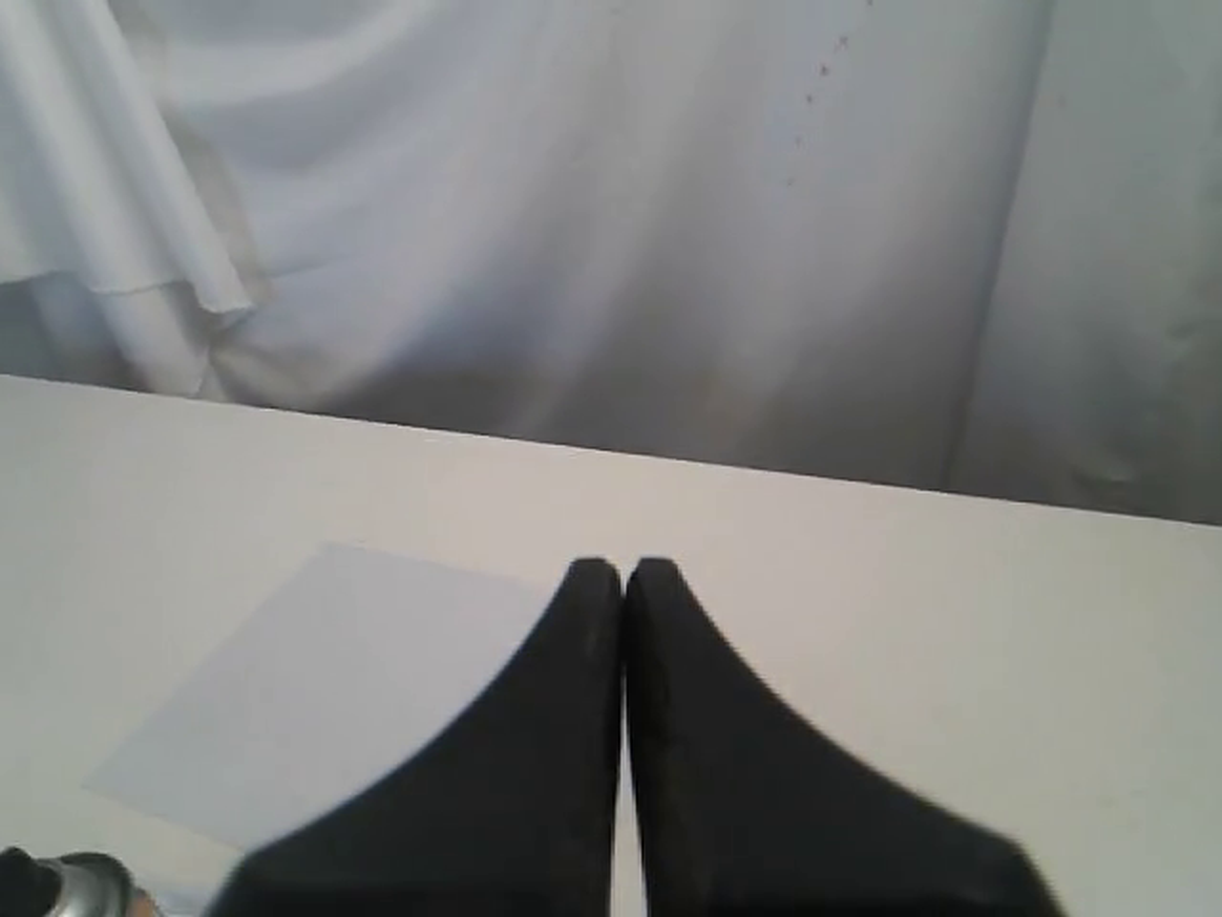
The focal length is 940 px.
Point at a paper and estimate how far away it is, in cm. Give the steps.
Position in the image: (375, 648)
Edge pixels: (191, 829), (450, 569)
Size in pixels = √((450 − 191)² + (829 − 569)²) = 367 px
Actual size ≈ 21.1 cm
Depth = focal length × actual size ÷ size in pixels = 940 × 21.1 ÷ 367 = 54.0 cm
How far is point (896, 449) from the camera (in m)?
0.85
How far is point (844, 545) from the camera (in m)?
0.60
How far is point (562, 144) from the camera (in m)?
0.80
